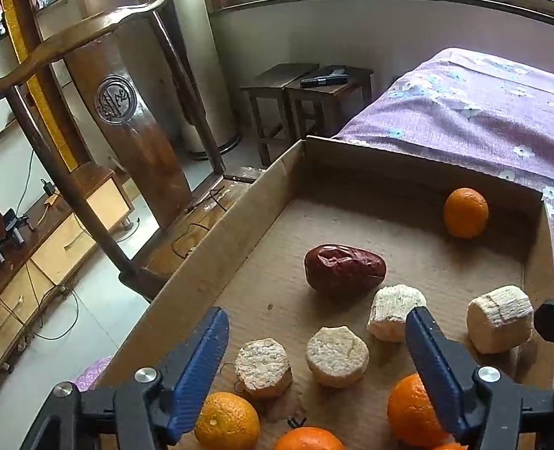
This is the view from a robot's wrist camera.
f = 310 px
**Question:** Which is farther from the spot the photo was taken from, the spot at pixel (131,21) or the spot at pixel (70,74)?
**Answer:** the spot at pixel (131,21)

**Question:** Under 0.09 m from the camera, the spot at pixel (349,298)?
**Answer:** nope

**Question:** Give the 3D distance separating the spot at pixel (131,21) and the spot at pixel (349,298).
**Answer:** roughly 0.714 m

